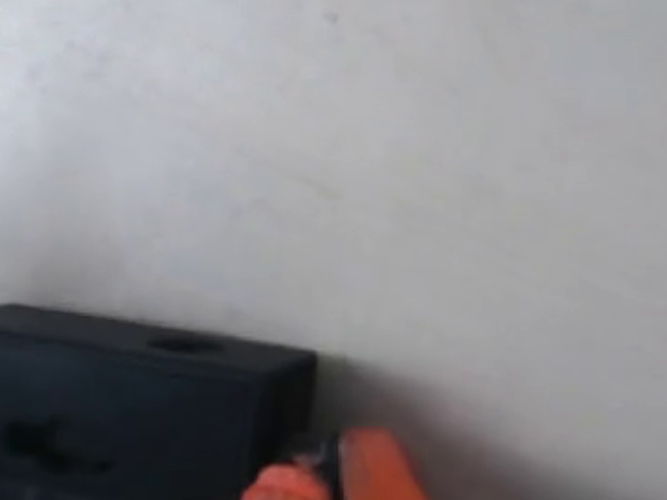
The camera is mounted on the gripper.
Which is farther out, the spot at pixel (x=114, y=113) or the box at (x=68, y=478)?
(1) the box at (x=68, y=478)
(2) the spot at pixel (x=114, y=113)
(2)
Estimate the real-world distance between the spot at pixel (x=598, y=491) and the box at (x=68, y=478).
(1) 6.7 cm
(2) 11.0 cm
(1)
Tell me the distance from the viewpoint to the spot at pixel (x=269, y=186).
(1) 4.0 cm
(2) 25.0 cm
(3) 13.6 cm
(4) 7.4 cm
(3)
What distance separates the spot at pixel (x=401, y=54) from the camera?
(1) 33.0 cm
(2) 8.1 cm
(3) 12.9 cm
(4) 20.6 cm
(3)
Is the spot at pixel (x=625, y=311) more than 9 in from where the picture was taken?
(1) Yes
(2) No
(2)
